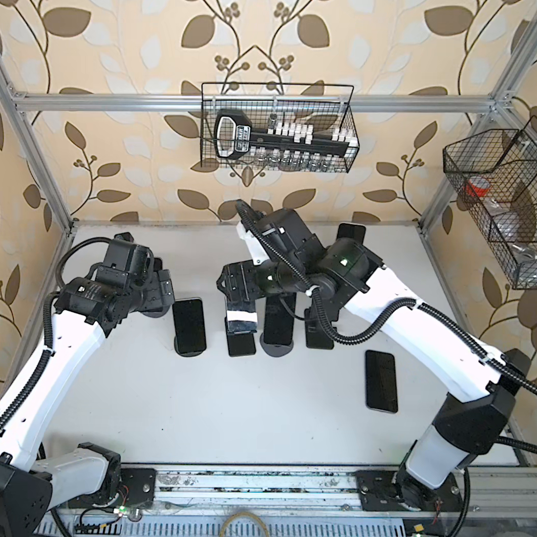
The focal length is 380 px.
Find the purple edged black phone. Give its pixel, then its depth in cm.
(380, 386), 88.3 cm
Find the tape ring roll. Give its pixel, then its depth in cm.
(265, 533), 70.3 cm
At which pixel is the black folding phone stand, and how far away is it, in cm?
(316, 337), 95.8 cm
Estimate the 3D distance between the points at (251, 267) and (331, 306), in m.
0.164
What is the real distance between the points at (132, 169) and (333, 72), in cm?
59.3
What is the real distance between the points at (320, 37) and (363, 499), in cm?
97.1
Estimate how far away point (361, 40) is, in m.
0.835
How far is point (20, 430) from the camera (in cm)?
40.8
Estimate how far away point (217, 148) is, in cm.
89.2
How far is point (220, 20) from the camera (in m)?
0.815
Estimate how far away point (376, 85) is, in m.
0.918
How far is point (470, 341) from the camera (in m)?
0.449
